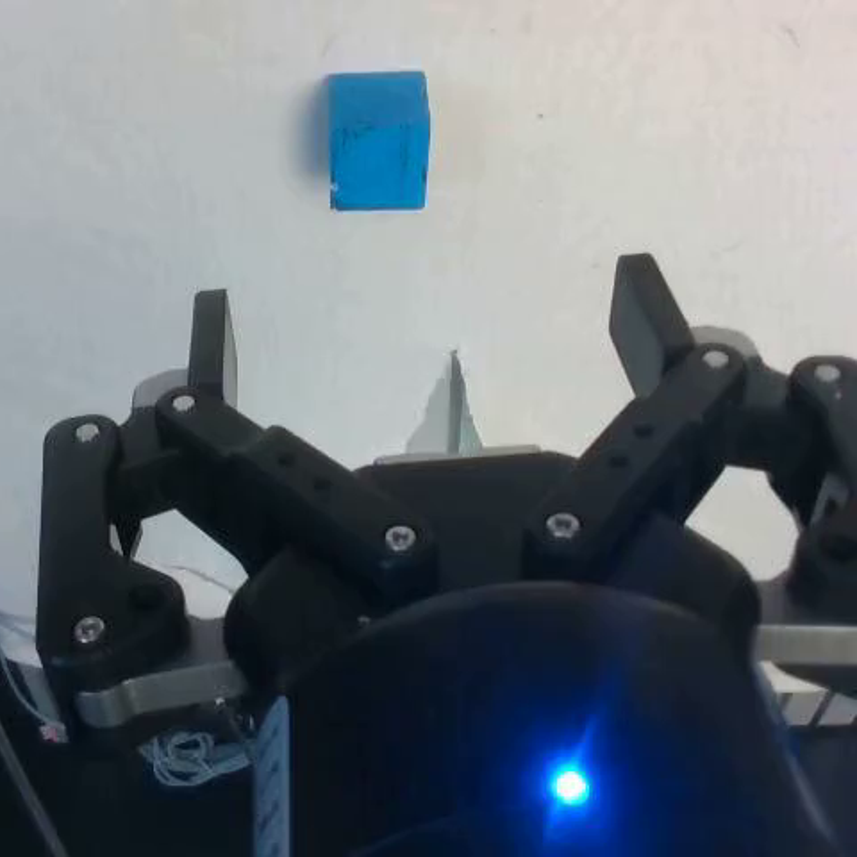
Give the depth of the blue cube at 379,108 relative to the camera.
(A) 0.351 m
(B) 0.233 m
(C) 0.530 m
(C)
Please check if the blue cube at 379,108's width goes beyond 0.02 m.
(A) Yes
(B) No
(A)
